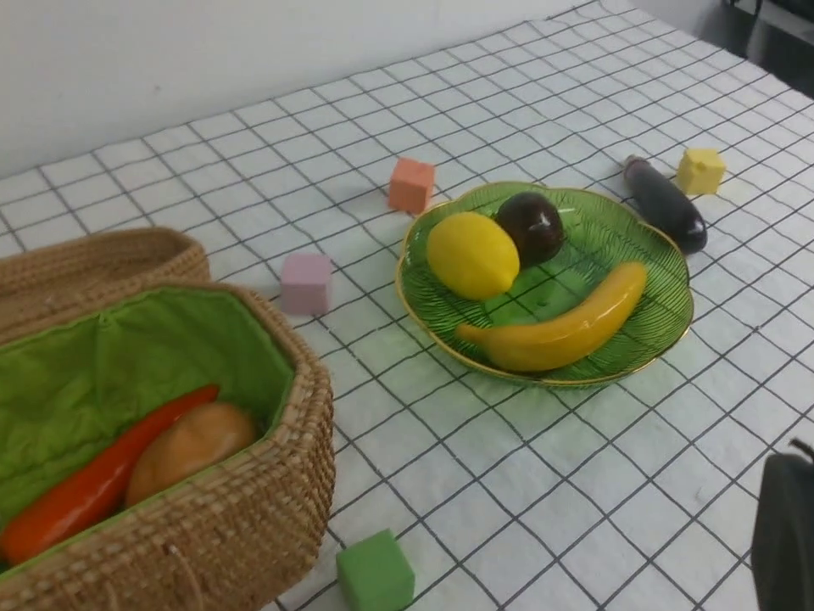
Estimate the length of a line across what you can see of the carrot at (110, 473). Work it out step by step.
Physical size ≈ 2.7 cm
Endpoints: (97, 456), (124, 491)
Apparent size = √((124 − 97)² + (491 − 456)²) = 44 px
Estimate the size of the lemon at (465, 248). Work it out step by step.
Physical size ≈ 8.1 cm
Endpoints: (439, 222), (507, 290)
Apparent size = √((507 − 439)² + (290 − 222)²) = 96 px
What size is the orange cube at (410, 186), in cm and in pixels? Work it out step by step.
Physical size ≈ 5.0 cm
Endpoints: (404, 212), (417, 161)
Apparent size = √((417 − 404)² + (212 − 161)²) = 53 px
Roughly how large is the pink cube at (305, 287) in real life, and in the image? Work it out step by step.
Physical size ≈ 5.1 cm
Endpoints: (304, 314), (307, 253)
Apparent size = √((307 − 304)² + (314 − 253)²) = 61 px
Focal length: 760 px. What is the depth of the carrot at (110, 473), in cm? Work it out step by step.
Depth = focal length × physical size / apparent size = 760 × 2.7 / 44 = 46.6 cm
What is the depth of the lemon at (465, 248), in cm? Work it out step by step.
Depth = focal length × physical size / apparent size = 760 × 8.1 / 96 = 64.1 cm
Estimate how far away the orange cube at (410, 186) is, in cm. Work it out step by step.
Depth = focal length × physical size / apparent size = 760 × 5.0 / 53 = 71.7 cm
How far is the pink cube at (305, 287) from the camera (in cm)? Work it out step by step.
Depth = focal length × physical size / apparent size = 760 × 5.1 / 61 = 63.5 cm
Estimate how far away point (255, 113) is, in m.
0.880
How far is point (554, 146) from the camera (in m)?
0.896
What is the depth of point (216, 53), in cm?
80.3
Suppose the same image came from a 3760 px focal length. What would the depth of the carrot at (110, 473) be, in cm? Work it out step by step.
Depth = focal length × physical size / apparent size = 3760 × 2.7 / 44 = 230.7 cm
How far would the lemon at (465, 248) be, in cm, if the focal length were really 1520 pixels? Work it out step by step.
Depth = focal length × physical size / apparent size = 1520 × 8.1 / 96 = 128.2 cm
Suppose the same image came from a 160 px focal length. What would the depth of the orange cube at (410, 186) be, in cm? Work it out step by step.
Depth = focal length × physical size / apparent size = 160 × 5.0 / 53 = 15.1 cm
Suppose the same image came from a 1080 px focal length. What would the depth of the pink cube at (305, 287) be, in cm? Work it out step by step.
Depth = focal length × physical size / apparent size = 1080 × 5.1 / 61 = 90.3 cm
